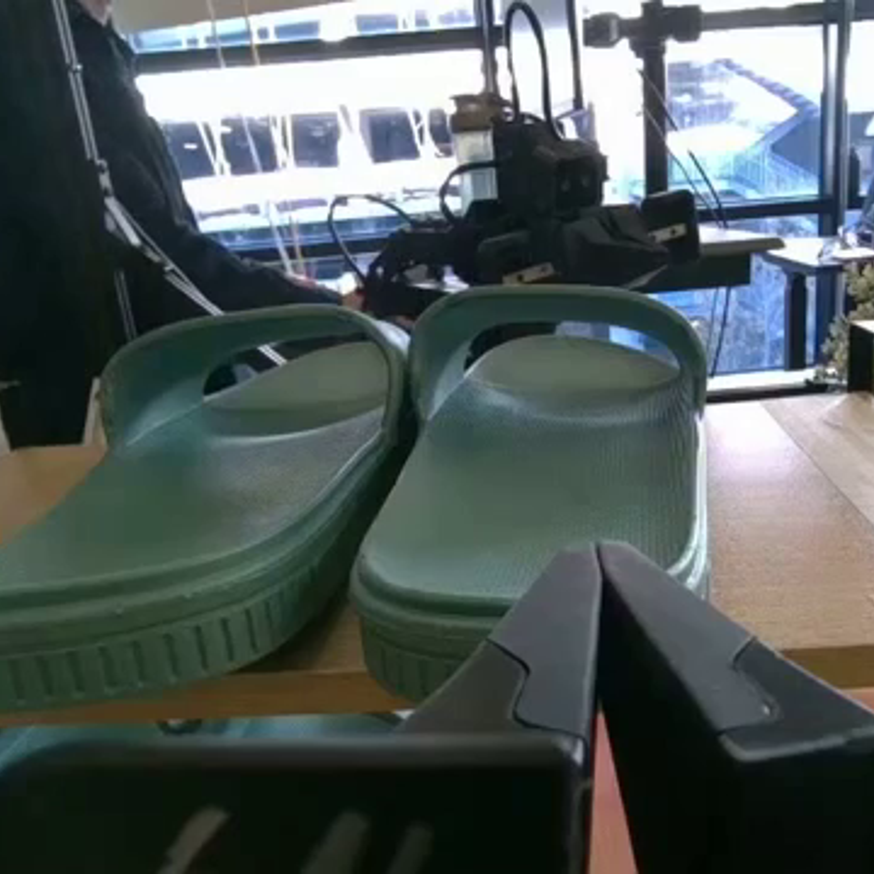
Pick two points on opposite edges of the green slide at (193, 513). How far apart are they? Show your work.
Physical size ≈ 16.2 cm
Edge pixels: (34, 708), (357, 313)
Size in the image = √((357 − 34)² + (708 − 313)²) = 510 px
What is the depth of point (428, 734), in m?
0.06
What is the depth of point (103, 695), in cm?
19.0
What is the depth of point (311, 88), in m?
3.23
